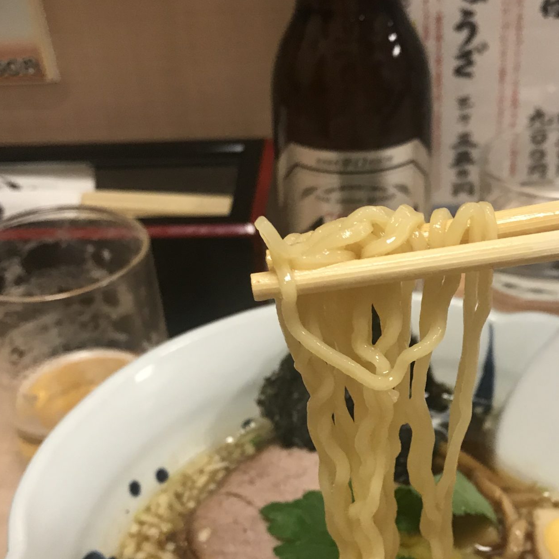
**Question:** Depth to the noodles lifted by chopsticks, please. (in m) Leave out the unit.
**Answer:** 0.245

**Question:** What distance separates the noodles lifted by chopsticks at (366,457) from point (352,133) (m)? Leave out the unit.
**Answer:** 0.132

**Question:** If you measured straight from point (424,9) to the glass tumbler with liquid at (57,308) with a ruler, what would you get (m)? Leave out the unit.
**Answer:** 0.149

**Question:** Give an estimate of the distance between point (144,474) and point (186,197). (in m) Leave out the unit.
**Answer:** 0.109

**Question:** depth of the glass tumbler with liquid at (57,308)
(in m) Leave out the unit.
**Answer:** 0.331

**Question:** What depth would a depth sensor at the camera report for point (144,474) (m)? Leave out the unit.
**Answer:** 0.307

